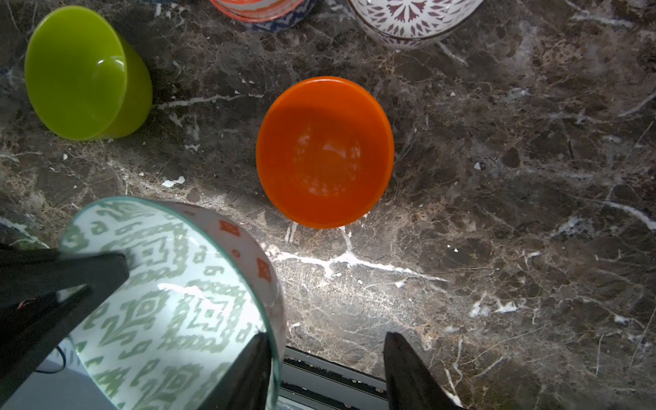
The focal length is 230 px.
depth at the pale green patterned bowl seen at [170, 305]: 0.143 m.
the plain lime bowl seen at [81, 71] depth estimate: 0.249 m.
distant one of the spot at pixel [214, 256], the spot at pixel [332, 221]: The spot at pixel [332, 221].
sensor-to-plain orange bowl seen at [325, 152] distance: 0.223 m.
